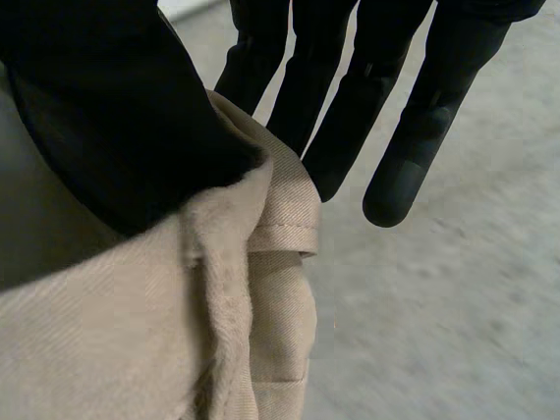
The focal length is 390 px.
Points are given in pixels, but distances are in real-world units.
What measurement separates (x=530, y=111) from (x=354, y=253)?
1.144ft

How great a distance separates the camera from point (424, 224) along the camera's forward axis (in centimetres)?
55.3

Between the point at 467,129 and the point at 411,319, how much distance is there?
30.7 centimetres

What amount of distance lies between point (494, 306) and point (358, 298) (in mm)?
170

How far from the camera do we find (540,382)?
45.4 cm

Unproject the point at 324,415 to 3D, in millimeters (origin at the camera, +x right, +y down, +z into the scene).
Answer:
(56, 256, 477)

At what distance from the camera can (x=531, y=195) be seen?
54.3 centimetres

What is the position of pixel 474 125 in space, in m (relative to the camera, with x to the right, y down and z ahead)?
(0.298, -0.130, 0.602)

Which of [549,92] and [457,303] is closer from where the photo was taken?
[457,303]

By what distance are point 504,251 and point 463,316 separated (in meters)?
0.106

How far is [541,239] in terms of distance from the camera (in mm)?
517

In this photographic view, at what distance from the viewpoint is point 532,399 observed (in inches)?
17.65

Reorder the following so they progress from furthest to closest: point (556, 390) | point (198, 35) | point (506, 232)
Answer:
point (198, 35) > point (506, 232) > point (556, 390)

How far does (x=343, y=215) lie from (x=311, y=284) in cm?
11.3

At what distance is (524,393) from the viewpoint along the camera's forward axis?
0.452 metres

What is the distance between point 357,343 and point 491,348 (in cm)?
16.1

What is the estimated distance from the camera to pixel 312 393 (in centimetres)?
48.9

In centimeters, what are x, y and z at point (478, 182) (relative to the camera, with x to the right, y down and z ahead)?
(28.6, -4.0, 56.4)

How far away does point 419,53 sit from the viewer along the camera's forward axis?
0.672 m

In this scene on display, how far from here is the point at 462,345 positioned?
1.584 feet

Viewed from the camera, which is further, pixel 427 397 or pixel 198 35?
pixel 198 35

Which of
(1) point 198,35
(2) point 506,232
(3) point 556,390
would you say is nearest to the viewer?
(3) point 556,390

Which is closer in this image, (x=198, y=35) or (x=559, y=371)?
(x=559, y=371)
